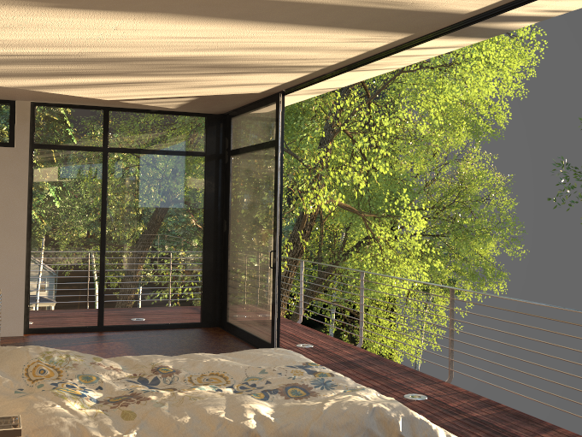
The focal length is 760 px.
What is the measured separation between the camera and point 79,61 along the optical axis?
4054mm

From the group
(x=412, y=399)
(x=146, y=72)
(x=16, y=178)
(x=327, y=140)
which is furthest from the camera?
(x=327, y=140)

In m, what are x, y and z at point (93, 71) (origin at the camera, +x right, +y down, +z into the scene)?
(-1.18, -0.88, 4.47)

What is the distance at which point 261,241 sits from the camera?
7530 mm

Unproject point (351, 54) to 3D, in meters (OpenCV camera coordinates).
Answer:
(0.41, -1.12, 5.11)

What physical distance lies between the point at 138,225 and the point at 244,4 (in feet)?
18.5

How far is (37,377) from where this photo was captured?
3.25 m

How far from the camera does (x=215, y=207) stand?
8.83m

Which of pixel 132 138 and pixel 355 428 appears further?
pixel 132 138

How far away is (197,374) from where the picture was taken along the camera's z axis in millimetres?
3663

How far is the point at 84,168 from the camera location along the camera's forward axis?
326 inches

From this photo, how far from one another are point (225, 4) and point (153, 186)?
5.63 meters

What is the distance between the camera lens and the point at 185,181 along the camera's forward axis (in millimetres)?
8701

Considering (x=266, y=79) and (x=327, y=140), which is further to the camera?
(x=327, y=140)

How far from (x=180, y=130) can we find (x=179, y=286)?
1787 mm

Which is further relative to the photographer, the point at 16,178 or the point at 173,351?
the point at 16,178

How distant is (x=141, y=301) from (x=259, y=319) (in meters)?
1.70

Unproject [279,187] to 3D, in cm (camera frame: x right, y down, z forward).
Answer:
(-11, -29, 710)

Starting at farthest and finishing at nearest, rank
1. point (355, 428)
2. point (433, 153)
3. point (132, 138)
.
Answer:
point (433, 153)
point (132, 138)
point (355, 428)

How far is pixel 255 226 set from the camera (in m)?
7.71

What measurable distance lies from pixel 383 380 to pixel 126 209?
3722mm

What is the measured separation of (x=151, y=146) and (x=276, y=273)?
2.43 m

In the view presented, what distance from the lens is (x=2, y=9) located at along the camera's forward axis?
108 inches
